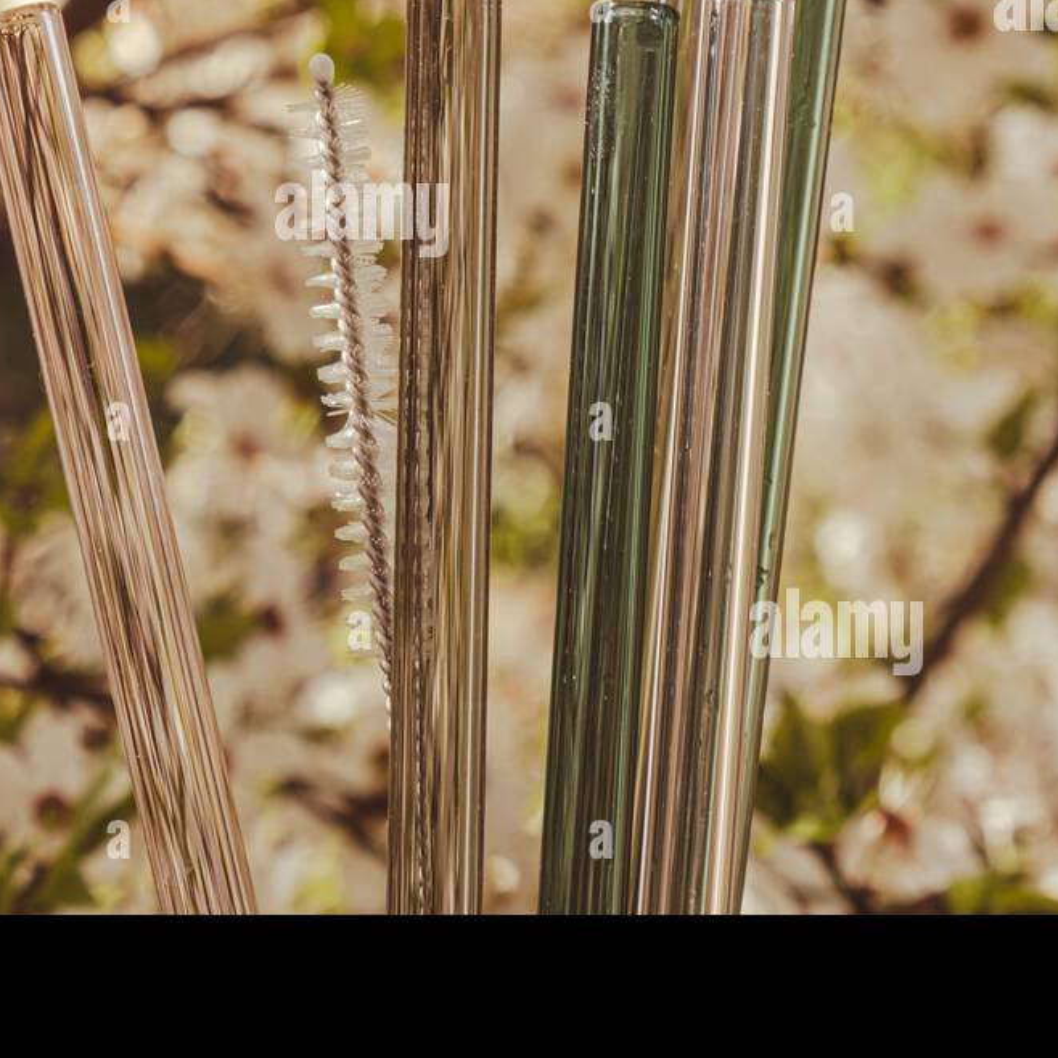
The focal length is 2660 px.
What distance separates the amber glass straw at (446, 378) from the green glass straw at (807, 139)? Report lengths in millimeters. Reply in plain English.
roughly 44 millimeters
Looking at the cleaning brush at (349, 336), how wide is it? Report lengths in millimeters. Reply in plain English.
Approximately 7 millimeters.
